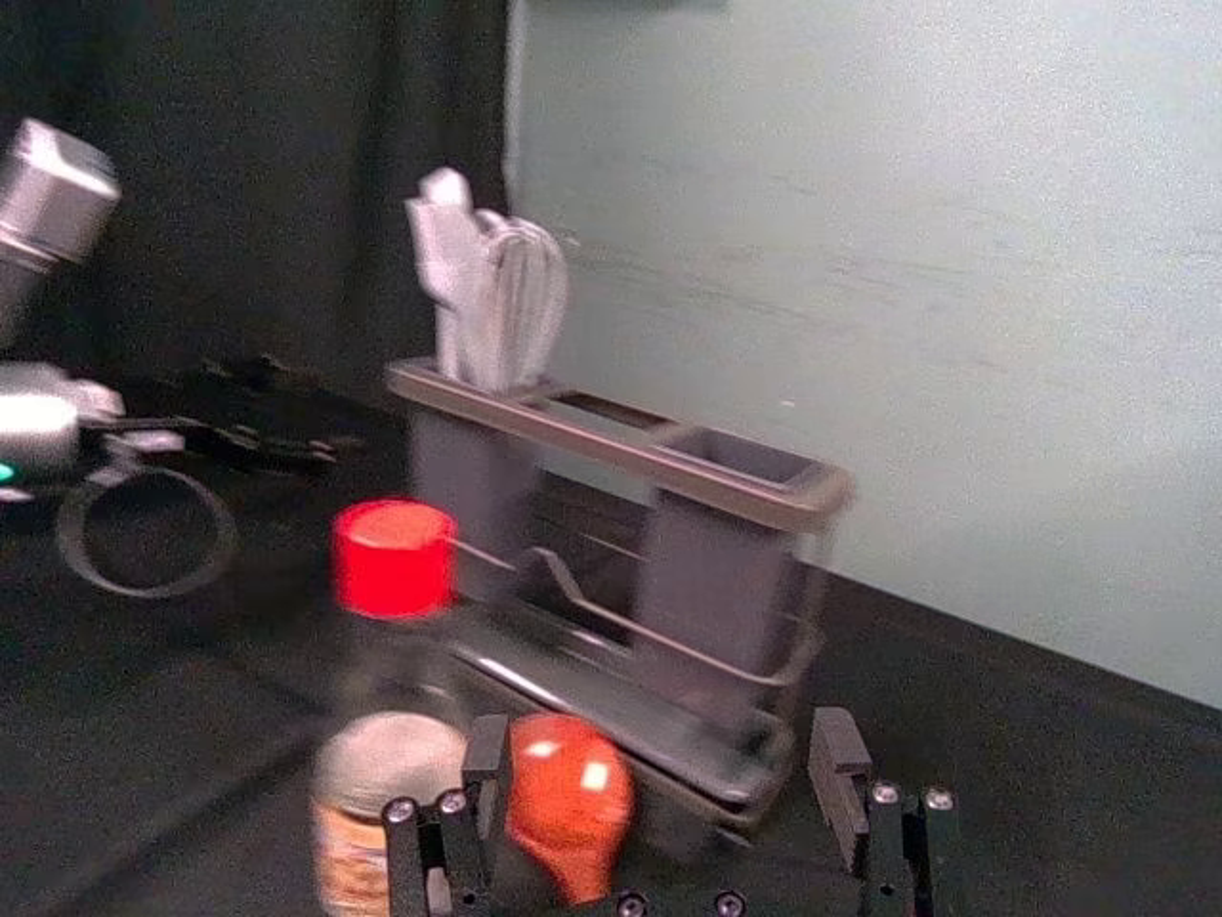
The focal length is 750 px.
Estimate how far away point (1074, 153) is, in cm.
67.8
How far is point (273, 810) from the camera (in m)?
0.320
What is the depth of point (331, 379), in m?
0.972
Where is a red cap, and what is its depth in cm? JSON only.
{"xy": [388, 543], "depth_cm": 19.7}
